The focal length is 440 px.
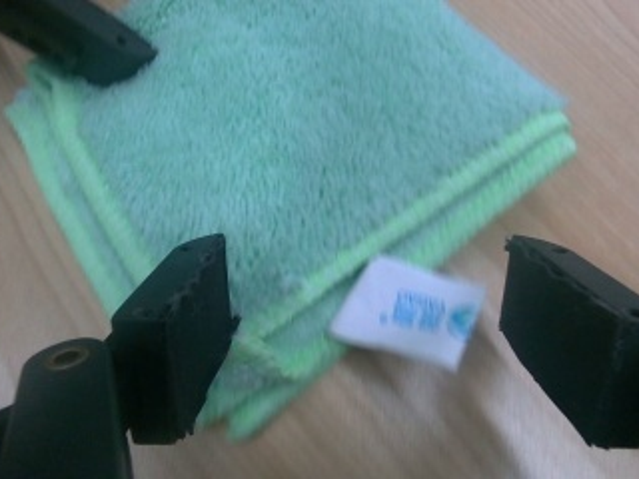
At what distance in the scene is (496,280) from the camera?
0.395 feet

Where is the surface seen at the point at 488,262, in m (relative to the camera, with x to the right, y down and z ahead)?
(0.048, 0.007, 0.123)

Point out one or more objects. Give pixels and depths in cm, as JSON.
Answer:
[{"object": "towel", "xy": [306, 150], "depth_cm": 12.1}]

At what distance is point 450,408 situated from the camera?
10.8 centimetres

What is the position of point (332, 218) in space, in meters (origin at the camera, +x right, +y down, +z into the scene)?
(0.004, -0.006, 0.115)

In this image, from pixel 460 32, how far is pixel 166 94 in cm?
8.5

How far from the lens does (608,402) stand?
0.065m

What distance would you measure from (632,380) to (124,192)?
122 millimetres

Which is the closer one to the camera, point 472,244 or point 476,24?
point 472,244

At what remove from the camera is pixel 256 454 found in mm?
105

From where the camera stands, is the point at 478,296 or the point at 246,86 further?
the point at 246,86

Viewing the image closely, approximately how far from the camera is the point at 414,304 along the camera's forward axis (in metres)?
0.096

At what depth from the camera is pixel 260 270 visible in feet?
0.327

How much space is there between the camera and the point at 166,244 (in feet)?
0.348

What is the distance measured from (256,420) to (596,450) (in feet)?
0.272

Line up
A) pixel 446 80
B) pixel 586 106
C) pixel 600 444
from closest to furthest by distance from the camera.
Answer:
pixel 600 444
pixel 446 80
pixel 586 106

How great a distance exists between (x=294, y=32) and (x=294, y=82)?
18mm

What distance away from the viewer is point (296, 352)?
0.109 metres
